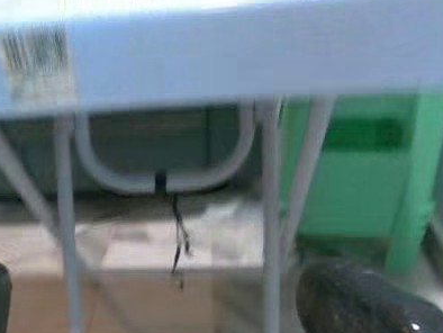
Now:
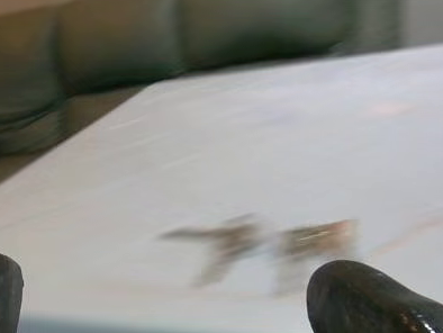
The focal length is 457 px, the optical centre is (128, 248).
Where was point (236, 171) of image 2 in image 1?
out of view
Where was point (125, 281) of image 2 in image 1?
out of view
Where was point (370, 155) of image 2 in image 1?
out of view
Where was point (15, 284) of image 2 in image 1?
on the gripper
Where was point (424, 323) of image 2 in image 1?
on the gripper
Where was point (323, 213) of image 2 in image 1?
out of view
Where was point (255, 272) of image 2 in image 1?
out of view
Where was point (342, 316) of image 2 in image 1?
on the gripper
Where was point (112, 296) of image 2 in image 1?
out of view
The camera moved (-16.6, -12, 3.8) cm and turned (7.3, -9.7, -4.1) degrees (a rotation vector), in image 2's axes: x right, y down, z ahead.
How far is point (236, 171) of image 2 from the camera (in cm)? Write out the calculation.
In image 1: out of view, so can't triangulate
Depth by eye ≈ 40.3 cm
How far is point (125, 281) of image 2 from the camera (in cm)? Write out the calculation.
In image 1: out of view, so can't triangulate
Depth by eye ≈ 26.9 cm
